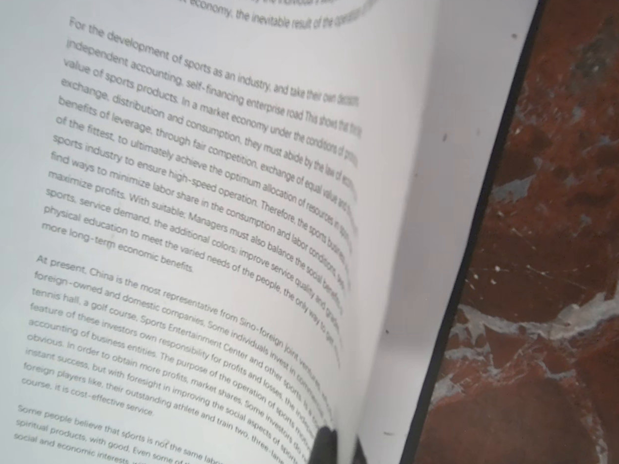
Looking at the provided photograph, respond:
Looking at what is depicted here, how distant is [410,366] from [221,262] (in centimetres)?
8.8

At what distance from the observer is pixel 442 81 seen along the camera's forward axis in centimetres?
12.3

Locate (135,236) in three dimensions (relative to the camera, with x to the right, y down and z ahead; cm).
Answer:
(-6.8, 0.2, 13.6)

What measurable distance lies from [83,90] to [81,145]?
0.060 feet

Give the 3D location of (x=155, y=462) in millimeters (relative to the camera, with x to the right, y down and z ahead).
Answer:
(-68, 96, 148)

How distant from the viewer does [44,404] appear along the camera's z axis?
0.483 feet

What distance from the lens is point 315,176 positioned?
130 mm

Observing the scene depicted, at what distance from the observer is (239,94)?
0.421 feet

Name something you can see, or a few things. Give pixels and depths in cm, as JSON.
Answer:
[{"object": "top sheet", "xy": [178, 211], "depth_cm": 13.4}]

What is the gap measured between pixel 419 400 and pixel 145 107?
15.5 cm

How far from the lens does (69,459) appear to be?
150 millimetres

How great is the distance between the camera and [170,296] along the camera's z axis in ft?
0.454

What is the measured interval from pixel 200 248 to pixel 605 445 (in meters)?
0.195

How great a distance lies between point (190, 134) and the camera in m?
0.131

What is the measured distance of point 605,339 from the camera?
13.1 centimetres
